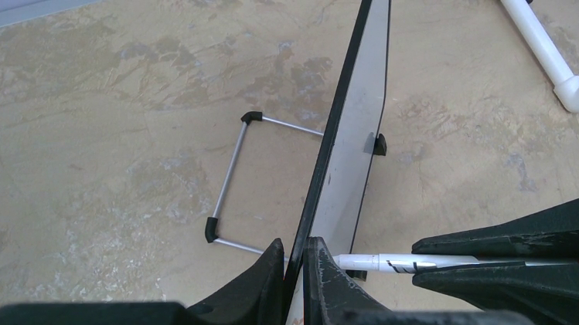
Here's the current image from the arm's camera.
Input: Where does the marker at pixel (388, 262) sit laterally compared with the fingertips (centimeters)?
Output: 4.5 right
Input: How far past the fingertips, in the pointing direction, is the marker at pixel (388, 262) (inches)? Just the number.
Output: 0.2
